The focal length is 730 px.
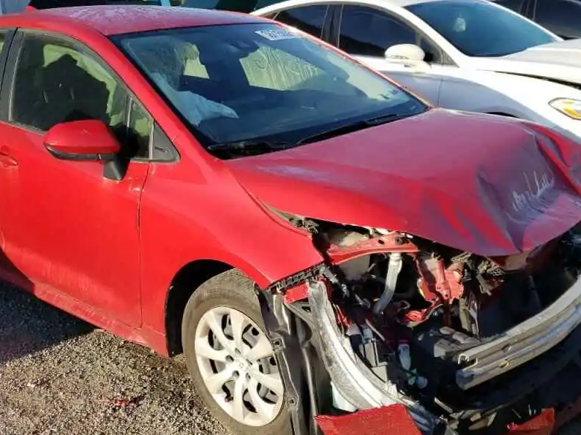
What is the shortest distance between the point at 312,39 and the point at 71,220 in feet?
6.13

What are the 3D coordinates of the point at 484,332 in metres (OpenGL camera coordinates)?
(0.76, -0.45, -2.86)

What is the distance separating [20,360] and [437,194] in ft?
8.08

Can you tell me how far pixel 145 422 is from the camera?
333cm

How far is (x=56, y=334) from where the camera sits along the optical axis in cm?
417

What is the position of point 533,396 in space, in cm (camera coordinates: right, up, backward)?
(96, -71, -290)

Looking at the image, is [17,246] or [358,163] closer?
[358,163]

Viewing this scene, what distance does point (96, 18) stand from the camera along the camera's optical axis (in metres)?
3.83

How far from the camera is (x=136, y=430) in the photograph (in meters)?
3.27

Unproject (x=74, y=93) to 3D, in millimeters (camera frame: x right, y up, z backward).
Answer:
(-1092, 623, -3674)

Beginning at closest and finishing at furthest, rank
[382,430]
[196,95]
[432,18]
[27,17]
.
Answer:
1. [382,430]
2. [196,95]
3. [27,17]
4. [432,18]

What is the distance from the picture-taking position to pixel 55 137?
3204 millimetres

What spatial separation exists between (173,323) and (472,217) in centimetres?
142

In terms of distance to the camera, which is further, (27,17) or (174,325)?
(27,17)

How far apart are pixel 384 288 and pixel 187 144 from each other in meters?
1.05

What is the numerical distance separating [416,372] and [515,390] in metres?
0.42

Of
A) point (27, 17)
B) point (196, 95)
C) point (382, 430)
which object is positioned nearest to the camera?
point (382, 430)

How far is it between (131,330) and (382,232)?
1404 mm

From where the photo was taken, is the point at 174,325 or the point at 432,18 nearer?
the point at 174,325

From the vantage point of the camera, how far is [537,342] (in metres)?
2.80

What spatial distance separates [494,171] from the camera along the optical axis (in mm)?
3065

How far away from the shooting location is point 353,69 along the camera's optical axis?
4.24m

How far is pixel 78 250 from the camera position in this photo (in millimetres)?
3598
